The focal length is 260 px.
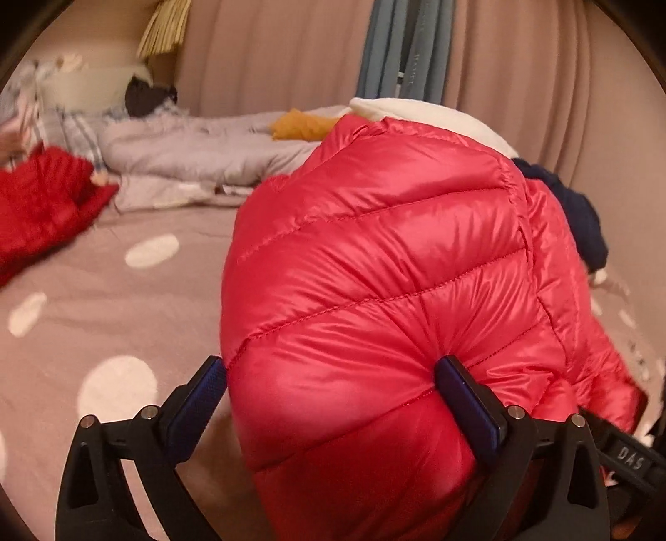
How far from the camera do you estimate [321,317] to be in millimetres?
94

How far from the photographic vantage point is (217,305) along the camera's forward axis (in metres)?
0.186

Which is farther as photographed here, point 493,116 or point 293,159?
point 493,116

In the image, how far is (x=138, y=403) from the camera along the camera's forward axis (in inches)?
4.22

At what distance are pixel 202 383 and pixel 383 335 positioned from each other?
0.238 ft

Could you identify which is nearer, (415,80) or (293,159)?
(293,159)

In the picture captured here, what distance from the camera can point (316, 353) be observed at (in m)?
0.088

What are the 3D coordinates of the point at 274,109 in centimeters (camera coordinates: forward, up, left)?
(101.8, 86.5, 28.1)

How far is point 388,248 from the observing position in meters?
0.102

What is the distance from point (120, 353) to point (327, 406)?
0.503 ft

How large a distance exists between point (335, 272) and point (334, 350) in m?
0.030

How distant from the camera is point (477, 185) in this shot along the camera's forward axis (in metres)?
0.116

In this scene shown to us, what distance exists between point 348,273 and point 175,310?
0.149 meters

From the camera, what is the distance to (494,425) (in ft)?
0.200

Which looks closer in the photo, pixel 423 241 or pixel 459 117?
pixel 423 241

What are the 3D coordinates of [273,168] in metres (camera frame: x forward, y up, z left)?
(0.394, 0.198, 0.099)

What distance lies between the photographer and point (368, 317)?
96 millimetres

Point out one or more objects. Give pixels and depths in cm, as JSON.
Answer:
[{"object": "spotted bed", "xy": [124, 300], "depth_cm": 16.7}]
